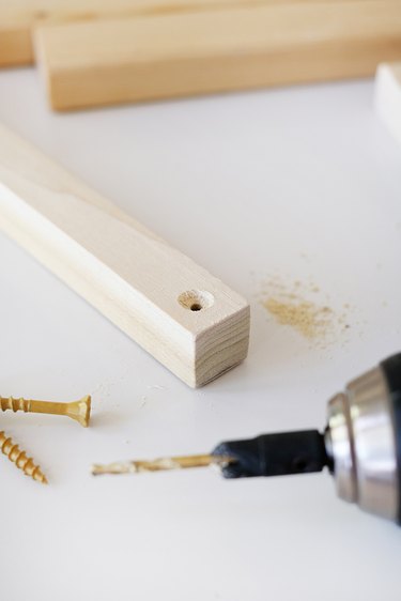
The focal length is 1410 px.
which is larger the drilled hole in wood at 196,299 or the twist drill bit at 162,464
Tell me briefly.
The twist drill bit.
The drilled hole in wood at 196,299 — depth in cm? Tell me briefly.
Approximately 48 cm.
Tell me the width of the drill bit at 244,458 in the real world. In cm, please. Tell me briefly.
My estimate is 1 cm.
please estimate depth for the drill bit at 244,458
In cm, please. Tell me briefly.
Maybe 41 cm.
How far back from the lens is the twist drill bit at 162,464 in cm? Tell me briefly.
41 cm.
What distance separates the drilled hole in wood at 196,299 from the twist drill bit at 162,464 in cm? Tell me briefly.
Looks like 8 cm.
